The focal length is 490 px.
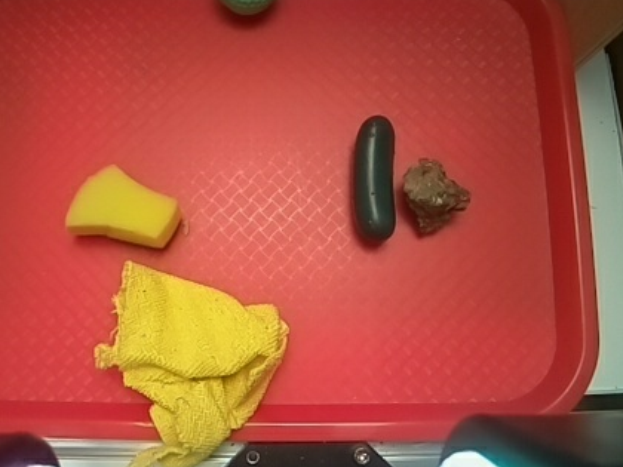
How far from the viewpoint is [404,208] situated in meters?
0.314

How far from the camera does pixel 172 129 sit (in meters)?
0.310

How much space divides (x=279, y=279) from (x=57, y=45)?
216 mm

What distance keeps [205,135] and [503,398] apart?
0.243 metres

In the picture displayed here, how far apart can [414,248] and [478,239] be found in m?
0.040

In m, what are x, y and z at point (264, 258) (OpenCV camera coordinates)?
(-0.028, 0.015, 0.298)

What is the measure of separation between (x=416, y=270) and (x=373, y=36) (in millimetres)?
156

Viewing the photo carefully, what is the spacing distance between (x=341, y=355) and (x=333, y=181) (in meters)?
0.106

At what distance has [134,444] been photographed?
26.4 centimetres

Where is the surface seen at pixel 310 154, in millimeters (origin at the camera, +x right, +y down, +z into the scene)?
(0, -49, 315)

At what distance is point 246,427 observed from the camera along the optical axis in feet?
0.851

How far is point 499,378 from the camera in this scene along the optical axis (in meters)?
0.301

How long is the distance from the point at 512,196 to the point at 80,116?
27.9cm

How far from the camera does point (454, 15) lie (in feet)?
1.143

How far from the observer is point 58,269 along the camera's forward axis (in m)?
0.283

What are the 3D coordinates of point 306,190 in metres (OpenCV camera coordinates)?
(-0.003, -0.027, 0.310)

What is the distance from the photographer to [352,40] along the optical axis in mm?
336

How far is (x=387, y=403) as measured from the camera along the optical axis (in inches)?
11.35
